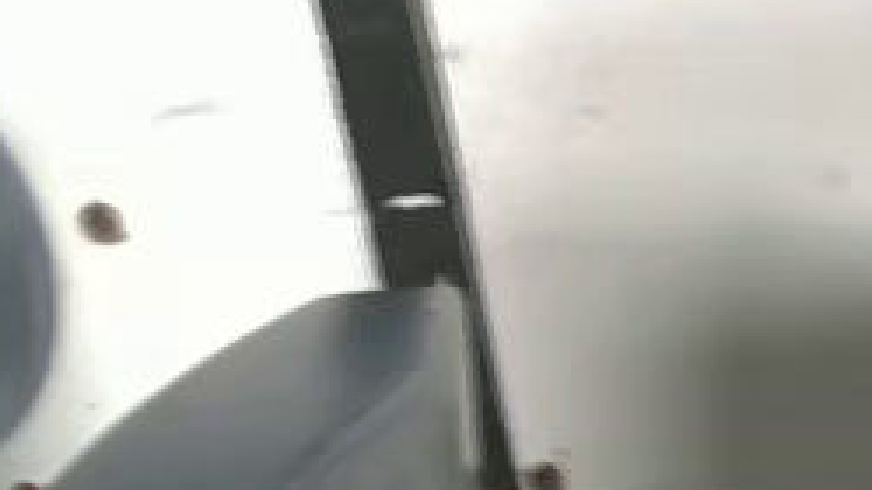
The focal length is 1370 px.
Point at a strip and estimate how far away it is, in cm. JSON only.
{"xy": [383, 82], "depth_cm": 25.0}
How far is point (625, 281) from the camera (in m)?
0.262
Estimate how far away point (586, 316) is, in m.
0.267
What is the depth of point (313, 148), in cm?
25.8
